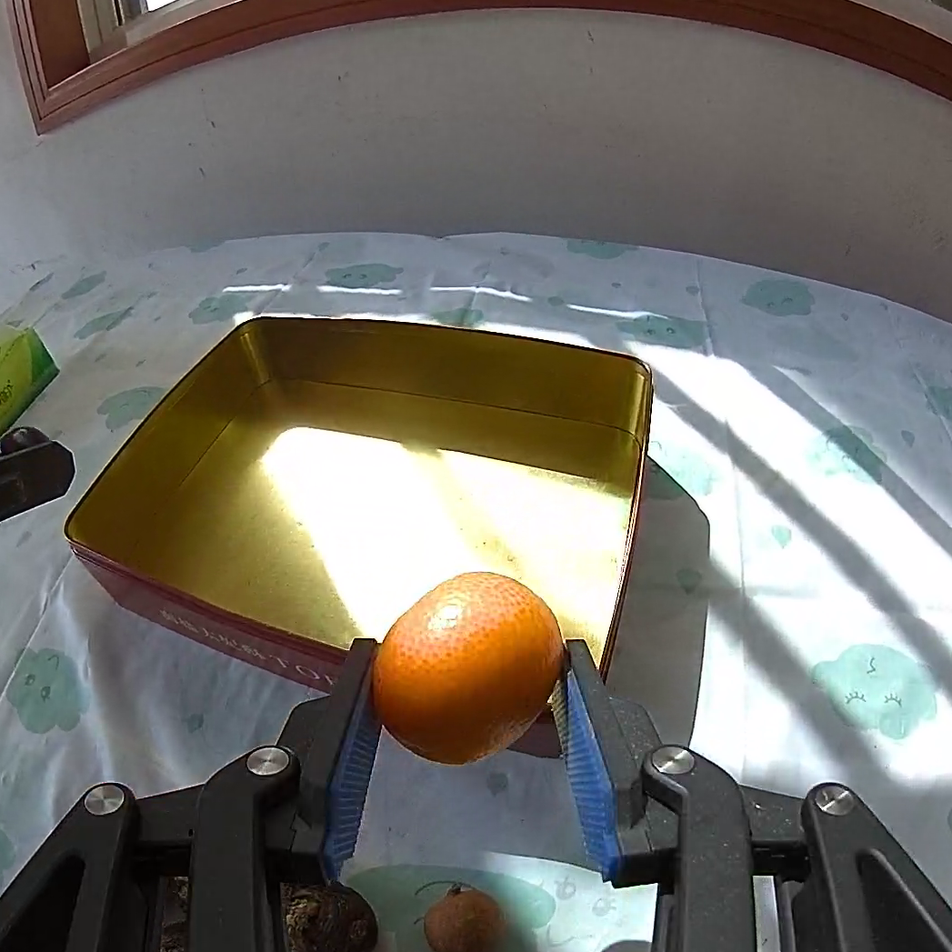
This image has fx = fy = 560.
1. I'm curious how wide the small orange at (468, 664) is. Answer in cm.
about 3.9 cm
